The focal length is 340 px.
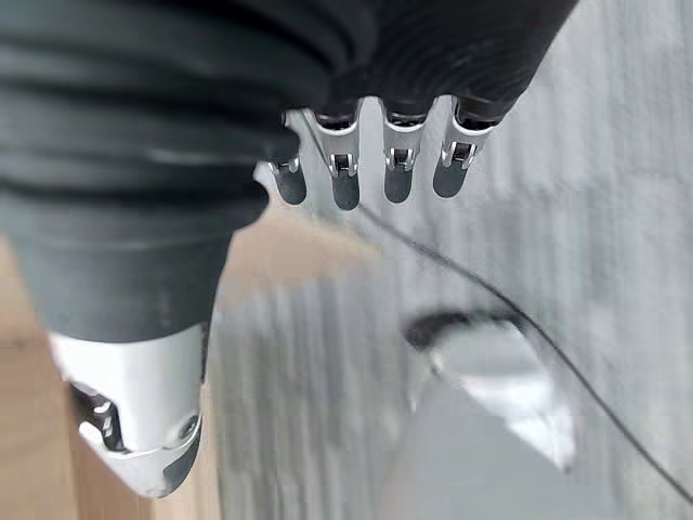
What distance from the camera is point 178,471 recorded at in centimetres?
9.1

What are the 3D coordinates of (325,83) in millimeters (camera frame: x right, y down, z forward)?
(0, -37, 67)

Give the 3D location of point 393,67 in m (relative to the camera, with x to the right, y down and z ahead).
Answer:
(0.014, -0.043, 0.073)

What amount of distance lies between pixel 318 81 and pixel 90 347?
65mm

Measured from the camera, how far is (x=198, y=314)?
0.074m

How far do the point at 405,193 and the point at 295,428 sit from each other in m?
0.602

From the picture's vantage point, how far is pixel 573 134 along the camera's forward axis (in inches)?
20.82

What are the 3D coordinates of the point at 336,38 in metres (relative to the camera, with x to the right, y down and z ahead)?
(0.001, -0.040, 0.059)

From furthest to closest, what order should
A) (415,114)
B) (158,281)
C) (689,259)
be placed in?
1. (689,259)
2. (415,114)
3. (158,281)

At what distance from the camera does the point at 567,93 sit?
20.91 inches

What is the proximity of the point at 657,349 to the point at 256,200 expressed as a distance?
66.9cm

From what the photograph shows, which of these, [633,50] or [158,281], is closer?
[158,281]

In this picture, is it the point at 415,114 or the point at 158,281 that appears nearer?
the point at 158,281

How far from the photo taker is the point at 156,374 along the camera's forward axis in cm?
6.9

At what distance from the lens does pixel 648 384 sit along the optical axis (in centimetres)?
50.3

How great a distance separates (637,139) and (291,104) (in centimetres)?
66.2

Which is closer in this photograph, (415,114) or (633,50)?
(415,114)

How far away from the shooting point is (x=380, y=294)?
0.618 meters

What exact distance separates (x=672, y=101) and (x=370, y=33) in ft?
2.264

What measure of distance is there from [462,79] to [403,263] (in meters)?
0.534

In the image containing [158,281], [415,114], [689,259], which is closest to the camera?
[158,281]

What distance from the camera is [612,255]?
515 millimetres

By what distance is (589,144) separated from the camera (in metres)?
0.523
